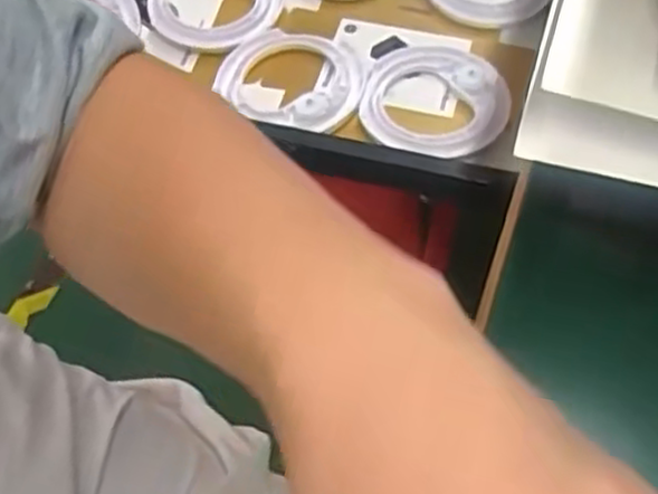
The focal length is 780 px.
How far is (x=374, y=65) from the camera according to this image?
0.733m

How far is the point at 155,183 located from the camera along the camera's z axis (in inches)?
10.13

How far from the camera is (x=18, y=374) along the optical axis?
0.489 meters

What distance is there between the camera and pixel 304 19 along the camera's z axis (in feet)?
2.538

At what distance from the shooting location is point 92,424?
46.7 cm

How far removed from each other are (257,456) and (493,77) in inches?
15.68

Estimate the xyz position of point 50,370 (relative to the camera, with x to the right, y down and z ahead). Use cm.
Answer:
(-16.9, 7.4, 50.3)

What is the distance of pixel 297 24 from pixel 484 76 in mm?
197

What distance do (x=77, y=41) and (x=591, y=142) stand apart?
0.192 meters

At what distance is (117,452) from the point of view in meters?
0.454

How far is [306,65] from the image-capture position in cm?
74.1

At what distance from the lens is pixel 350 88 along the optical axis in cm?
70.7

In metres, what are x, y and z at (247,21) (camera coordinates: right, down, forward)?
(-0.078, -0.219, 0.761)

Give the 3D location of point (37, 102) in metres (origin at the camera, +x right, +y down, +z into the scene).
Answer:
(-0.102, -0.051, 0.283)

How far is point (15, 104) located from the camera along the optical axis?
277 mm
